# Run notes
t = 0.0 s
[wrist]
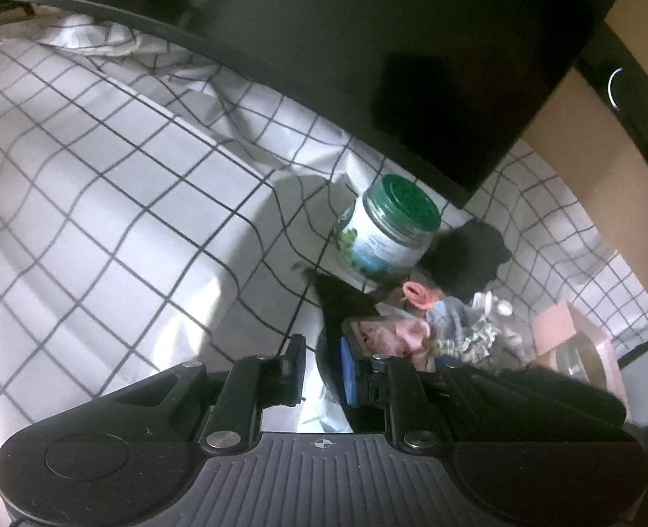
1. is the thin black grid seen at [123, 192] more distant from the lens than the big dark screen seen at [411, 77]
no
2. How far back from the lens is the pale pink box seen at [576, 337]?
25.3 cm
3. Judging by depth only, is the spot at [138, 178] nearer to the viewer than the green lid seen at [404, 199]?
yes
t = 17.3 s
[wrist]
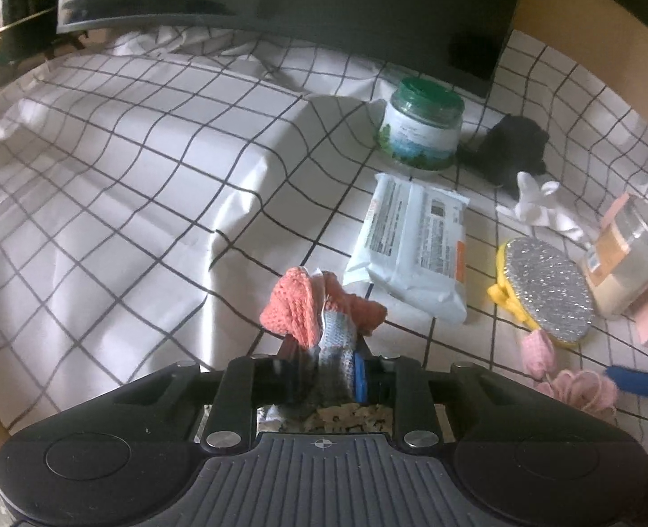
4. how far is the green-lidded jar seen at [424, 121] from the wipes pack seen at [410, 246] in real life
12.1 cm
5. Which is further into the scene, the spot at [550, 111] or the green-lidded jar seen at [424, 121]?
the spot at [550, 111]
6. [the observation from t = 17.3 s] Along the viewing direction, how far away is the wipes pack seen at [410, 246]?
23.1 cm
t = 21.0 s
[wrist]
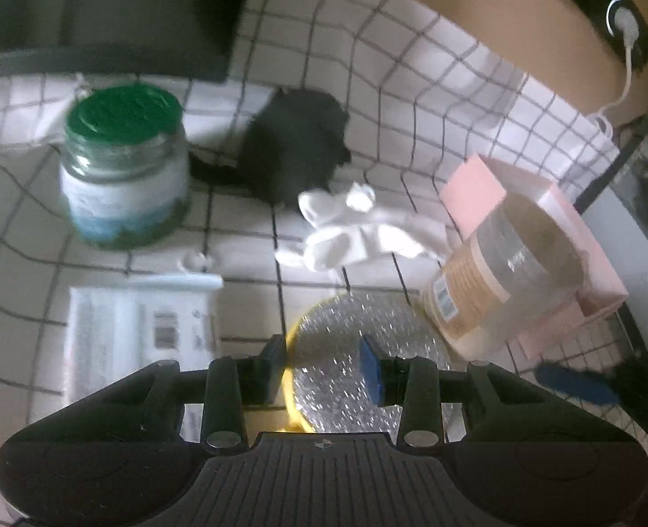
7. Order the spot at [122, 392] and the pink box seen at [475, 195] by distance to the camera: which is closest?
the spot at [122, 392]
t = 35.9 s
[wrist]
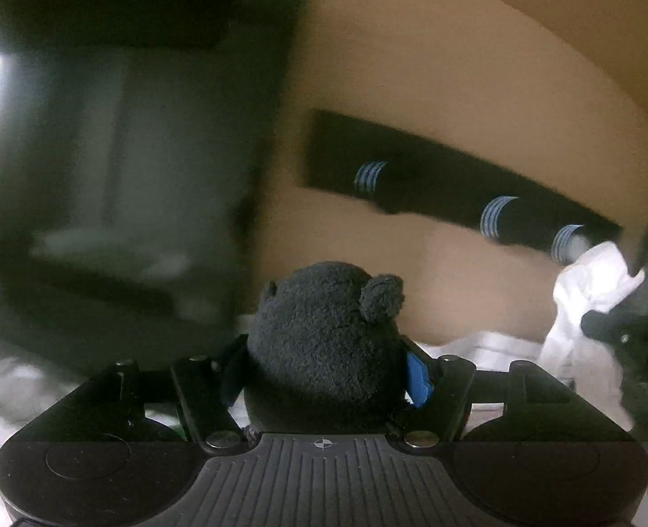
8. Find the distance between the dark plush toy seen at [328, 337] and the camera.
10.6 cm
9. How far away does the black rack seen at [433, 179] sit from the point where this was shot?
35.1 cm
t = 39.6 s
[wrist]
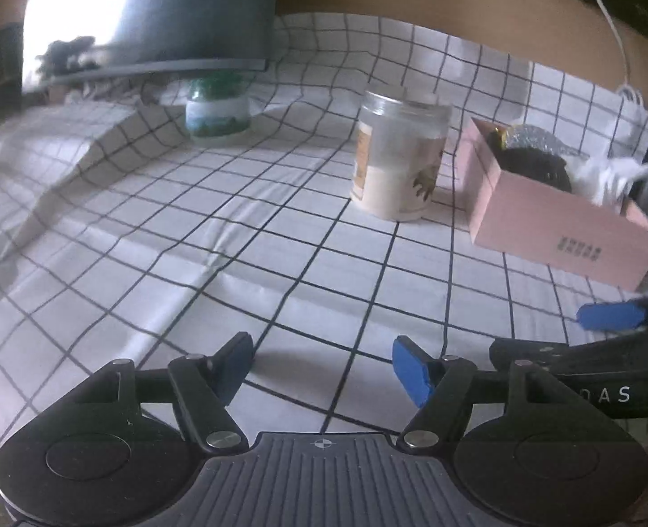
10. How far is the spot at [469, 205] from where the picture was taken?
28.5 cm
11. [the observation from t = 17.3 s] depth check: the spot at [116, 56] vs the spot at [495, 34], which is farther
the spot at [116, 56]
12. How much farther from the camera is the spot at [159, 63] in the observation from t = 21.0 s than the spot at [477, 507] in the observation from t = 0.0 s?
11.1 cm
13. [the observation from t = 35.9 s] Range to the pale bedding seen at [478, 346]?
45.1 cm
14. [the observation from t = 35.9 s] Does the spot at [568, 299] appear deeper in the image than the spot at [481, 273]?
no
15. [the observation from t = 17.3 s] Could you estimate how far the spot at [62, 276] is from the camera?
17.8 cm
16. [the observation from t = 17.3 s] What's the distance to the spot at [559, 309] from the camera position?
21.6 cm
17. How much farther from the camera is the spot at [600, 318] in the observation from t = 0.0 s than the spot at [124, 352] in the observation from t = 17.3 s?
29.1 cm
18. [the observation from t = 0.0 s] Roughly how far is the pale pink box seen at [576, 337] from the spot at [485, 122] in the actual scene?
22.2 cm
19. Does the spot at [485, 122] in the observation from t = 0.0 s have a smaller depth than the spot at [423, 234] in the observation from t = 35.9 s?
yes
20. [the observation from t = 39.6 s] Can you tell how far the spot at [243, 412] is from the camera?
13.9 cm
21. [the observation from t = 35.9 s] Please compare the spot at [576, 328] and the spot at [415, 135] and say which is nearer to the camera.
the spot at [576, 328]
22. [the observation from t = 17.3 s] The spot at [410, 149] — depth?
28.4 cm
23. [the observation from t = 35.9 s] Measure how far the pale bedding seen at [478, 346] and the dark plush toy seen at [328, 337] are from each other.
42.6 cm
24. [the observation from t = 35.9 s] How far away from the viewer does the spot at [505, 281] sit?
41.5 cm
